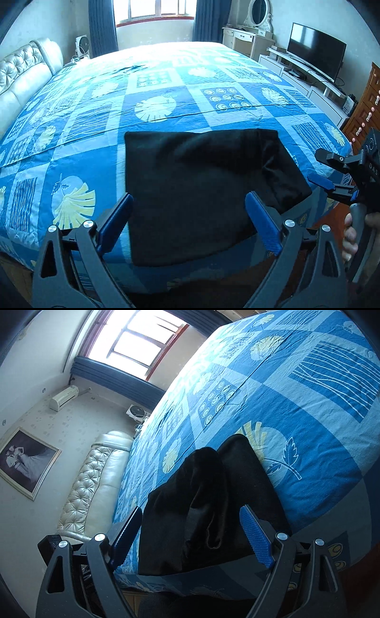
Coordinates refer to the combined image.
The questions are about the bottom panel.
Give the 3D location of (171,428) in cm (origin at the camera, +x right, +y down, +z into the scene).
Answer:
(-9.3, -18.3, 64.1)

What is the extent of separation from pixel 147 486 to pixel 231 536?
20.42 inches

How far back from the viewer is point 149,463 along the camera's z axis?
722mm

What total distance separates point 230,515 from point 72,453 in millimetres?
2169

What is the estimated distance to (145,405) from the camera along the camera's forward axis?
279.5 cm

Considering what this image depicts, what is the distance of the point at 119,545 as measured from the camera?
7.1 cm

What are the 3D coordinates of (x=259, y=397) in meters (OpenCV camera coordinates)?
(0.126, -0.133, 0.224)

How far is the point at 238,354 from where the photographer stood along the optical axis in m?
0.358

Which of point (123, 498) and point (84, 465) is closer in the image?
point (123, 498)

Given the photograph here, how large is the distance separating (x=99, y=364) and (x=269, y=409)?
334.3 cm

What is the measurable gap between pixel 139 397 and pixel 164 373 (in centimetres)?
73.5

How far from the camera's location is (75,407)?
1.920 metres

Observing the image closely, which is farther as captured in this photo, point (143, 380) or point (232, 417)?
point (143, 380)

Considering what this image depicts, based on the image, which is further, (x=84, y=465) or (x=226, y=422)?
(x=84, y=465)

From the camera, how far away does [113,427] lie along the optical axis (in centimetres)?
229.9

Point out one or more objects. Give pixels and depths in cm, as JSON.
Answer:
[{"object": "bed sheet", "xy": [308, 428], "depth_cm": 13.1}, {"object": "pants", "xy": [202, 499], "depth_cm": 17.1}]

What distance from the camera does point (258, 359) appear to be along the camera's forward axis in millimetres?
259

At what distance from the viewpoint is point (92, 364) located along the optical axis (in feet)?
6.109
